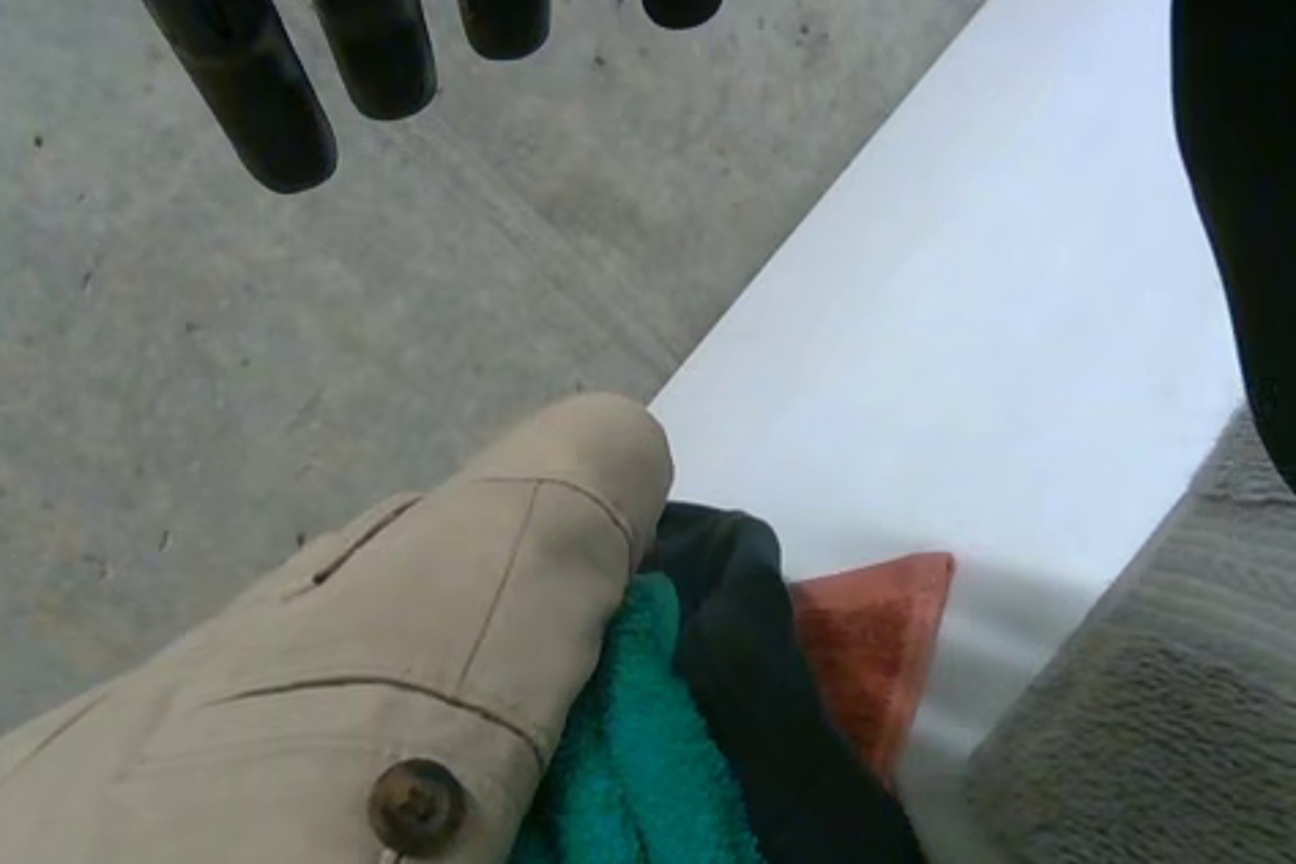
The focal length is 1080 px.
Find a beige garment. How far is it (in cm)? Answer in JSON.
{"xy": [192, 780], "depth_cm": 18.5}
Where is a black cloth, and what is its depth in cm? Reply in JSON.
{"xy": [791, 753], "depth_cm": 21.7}
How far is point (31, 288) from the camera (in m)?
0.512
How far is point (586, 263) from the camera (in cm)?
61.8
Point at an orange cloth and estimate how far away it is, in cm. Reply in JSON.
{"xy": [879, 635], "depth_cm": 29.4}
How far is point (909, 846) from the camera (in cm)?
22.7
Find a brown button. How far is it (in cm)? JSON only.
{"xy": [414, 805], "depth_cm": 17.3}
